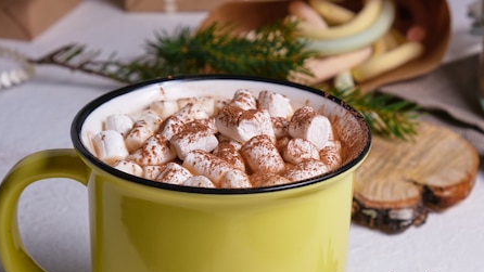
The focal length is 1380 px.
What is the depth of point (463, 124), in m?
0.618
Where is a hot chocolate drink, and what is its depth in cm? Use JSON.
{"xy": [221, 141], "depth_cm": 42.3}
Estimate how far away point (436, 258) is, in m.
0.520
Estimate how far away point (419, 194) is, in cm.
54.2
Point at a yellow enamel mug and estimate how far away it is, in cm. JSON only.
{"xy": [201, 261], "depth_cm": 39.4}
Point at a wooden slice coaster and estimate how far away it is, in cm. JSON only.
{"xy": [412, 178], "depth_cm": 55.0}
